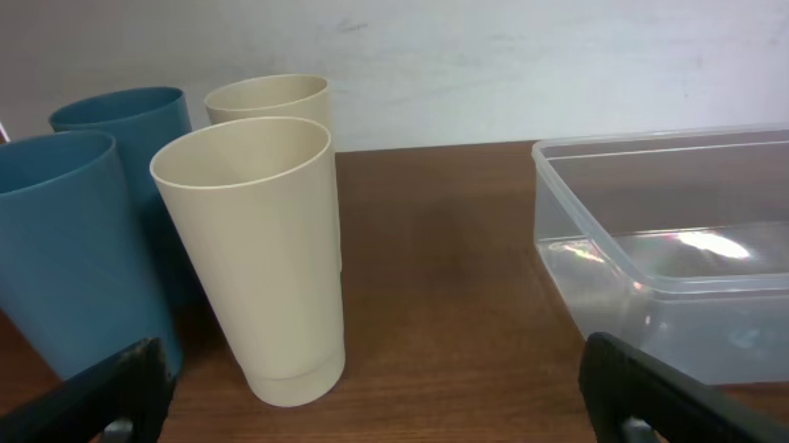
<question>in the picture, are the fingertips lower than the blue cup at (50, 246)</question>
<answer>yes</answer>
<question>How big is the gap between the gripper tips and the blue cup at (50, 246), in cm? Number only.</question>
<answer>19.9</answer>
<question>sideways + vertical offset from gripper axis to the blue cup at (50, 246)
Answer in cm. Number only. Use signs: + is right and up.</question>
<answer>(-16.2, -3.8)</answer>
